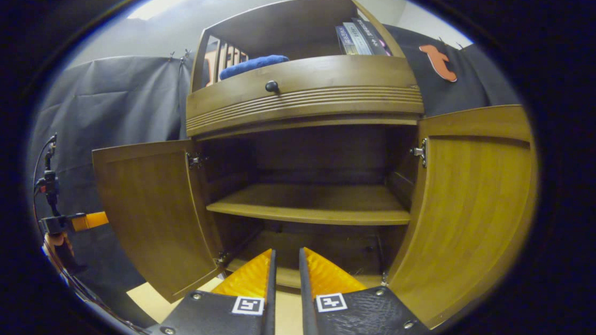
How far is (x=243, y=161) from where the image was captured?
62.4cm

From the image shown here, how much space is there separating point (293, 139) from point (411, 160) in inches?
17.32

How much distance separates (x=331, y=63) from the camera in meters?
0.269

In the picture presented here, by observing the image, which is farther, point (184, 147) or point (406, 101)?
point (184, 147)

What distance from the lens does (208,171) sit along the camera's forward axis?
1.476 feet

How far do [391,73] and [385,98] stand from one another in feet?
0.220

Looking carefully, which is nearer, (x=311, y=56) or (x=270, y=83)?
(x=270, y=83)

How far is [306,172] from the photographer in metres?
0.651

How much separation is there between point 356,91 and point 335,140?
346 millimetres

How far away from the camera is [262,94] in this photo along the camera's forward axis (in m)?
0.311

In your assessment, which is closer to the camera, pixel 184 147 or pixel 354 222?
pixel 354 222

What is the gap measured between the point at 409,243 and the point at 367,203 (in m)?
0.165

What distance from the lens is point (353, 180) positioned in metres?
0.599

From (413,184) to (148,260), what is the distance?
0.619 m

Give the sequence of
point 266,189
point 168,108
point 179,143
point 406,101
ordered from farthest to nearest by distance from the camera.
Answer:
point 168,108
point 266,189
point 179,143
point 406,101

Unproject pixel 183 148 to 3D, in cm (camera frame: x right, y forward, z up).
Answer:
(-28.9, 36.5, 6.2)

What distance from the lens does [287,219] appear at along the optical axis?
0.358 metres

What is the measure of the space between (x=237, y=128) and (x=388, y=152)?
0.483 meters

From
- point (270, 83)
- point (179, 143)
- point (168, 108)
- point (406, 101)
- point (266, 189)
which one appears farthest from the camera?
point (168, 108)

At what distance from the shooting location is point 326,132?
609 mm

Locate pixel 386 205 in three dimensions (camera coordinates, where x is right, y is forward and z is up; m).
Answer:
(0.219, 0.369, -0.101)

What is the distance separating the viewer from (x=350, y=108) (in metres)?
0.269

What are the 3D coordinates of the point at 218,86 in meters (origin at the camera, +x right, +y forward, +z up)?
(-0.182, 0.338, 0.225)
